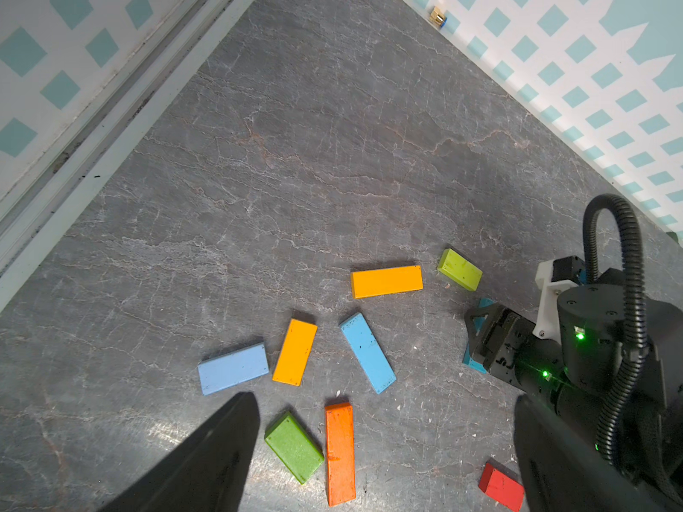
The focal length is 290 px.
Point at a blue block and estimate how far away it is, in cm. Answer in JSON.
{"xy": [372, 359], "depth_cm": 33.1}
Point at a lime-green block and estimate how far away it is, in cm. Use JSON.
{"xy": [290, 443], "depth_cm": 29.2}
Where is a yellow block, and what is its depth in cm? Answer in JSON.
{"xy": [296, 350], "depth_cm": 30.4}
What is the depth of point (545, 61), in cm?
46.7
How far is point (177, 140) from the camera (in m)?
0.303
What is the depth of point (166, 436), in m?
0.269
